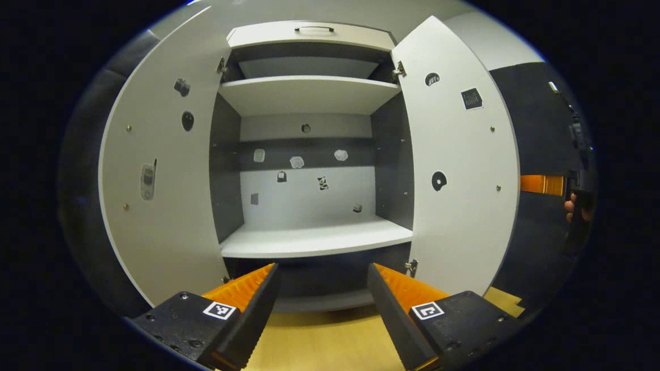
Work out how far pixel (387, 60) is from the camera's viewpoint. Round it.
Around 41 centimetres.
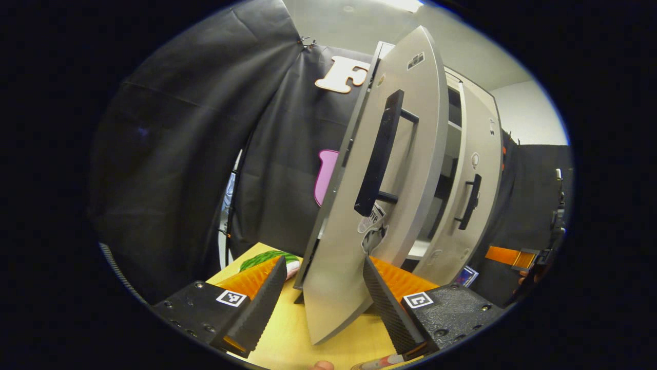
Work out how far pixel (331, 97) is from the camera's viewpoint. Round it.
Around 63 centimetres.
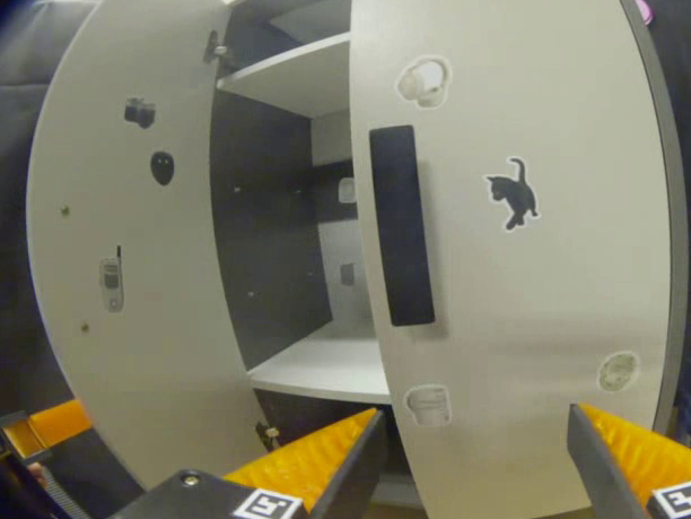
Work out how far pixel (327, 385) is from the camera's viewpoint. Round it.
Around 43 centimetres.
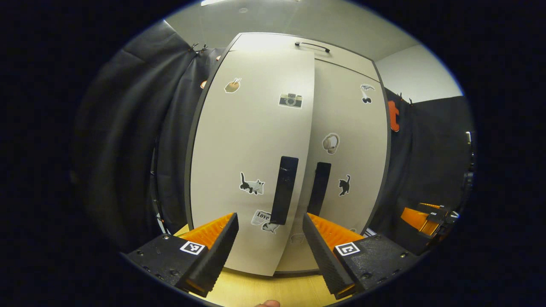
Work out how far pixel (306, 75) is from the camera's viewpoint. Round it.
Around 21 centimetres.
